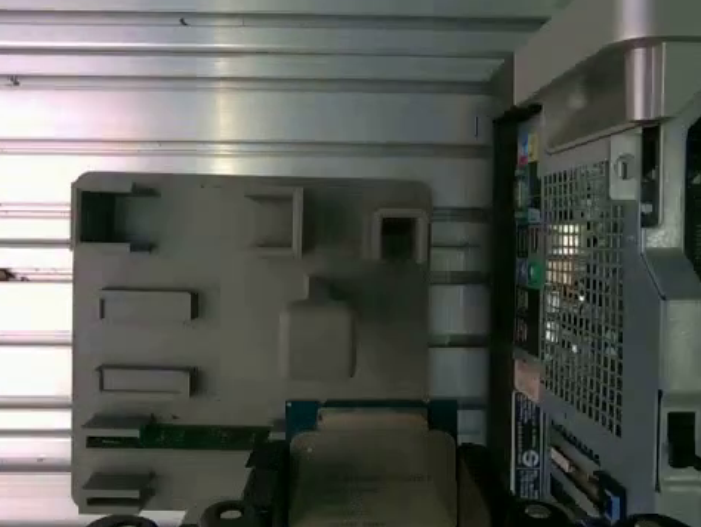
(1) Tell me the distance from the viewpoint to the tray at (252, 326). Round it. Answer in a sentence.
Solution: Seen from the camera, the tray at (252, 326) lies at a depth of 35 cm.
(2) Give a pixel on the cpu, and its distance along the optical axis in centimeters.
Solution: (371, 493), 15 cm
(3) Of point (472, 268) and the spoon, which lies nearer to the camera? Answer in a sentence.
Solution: The camera can't see the spoon from here.
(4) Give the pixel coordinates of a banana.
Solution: I can't answer that: there isn't a banana in the photo.
